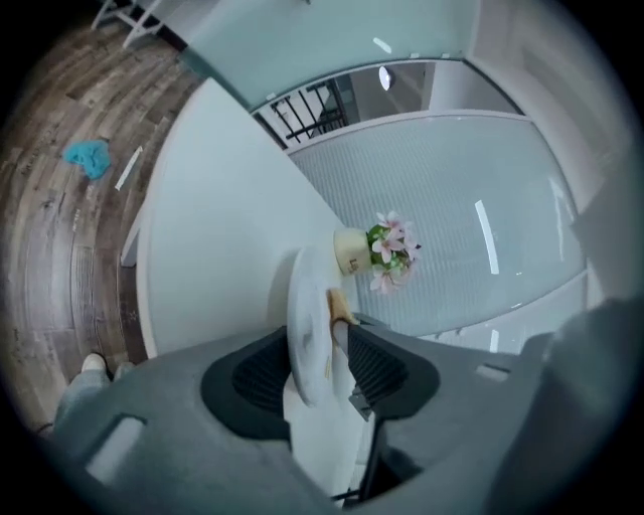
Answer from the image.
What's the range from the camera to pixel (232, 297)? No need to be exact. Around 9 cm
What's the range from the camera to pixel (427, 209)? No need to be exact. Around 57 cm
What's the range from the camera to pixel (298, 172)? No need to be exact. Around 22 cm
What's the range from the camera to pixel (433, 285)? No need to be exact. Around 54 cm
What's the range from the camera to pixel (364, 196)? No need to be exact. Around 67 cm
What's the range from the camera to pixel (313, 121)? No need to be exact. Around 171 cm
